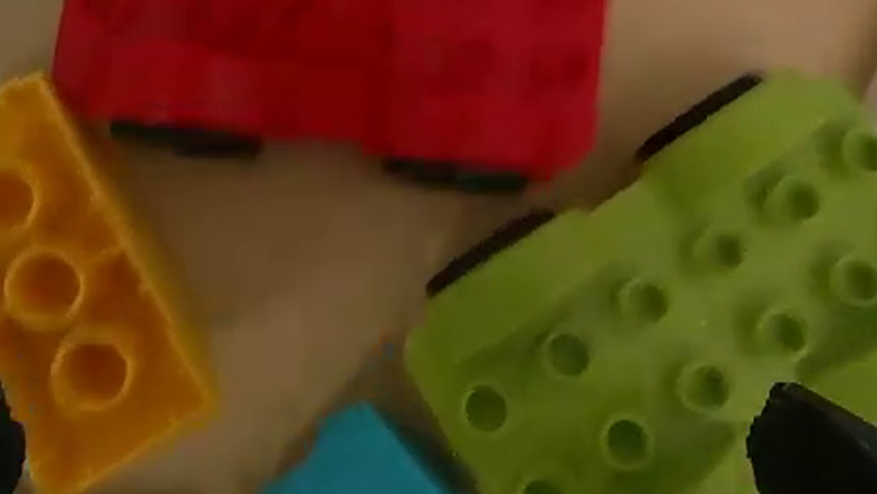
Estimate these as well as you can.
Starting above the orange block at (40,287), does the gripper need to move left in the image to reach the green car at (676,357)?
no

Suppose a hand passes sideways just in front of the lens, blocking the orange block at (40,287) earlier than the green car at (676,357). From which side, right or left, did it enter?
left

